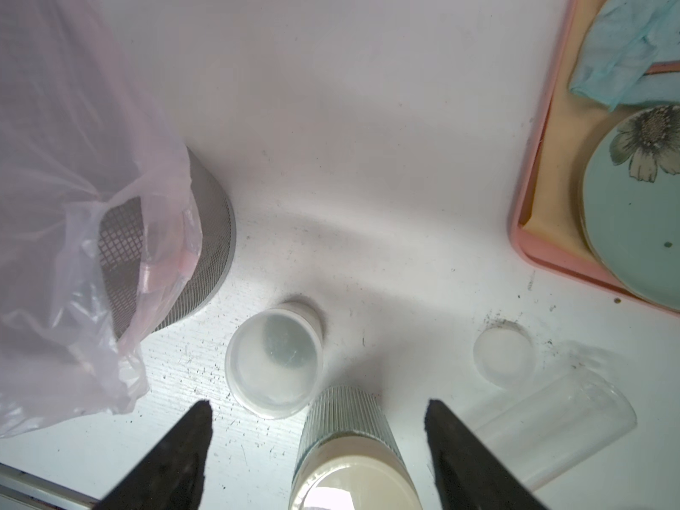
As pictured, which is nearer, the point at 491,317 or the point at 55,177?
the point at 55,177

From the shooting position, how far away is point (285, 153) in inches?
12.96

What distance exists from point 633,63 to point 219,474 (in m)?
0.605

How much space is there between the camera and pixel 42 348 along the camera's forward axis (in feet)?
0.229

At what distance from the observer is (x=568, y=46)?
13.68 inches

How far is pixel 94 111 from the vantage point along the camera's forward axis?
0.287 feet

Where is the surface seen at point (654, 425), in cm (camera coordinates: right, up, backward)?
(31.9, -16.2, -32.2)

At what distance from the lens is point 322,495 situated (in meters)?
0.164

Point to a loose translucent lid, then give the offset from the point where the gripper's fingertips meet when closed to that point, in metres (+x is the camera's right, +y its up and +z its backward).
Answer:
[503,360], offset (0.179, -0.054, -0.224)

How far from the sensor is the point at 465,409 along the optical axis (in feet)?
1.027

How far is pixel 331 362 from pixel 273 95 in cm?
29.6

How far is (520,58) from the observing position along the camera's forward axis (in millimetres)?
353

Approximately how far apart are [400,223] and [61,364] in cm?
29.9

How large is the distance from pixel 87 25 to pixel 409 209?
292 millimetres

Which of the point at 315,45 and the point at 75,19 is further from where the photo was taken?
the point at 315,45

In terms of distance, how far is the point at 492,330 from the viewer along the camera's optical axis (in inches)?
12.68

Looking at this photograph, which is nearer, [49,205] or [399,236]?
[49,205]

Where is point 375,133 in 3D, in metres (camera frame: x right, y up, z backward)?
(0.040, 0.132, -0.336)
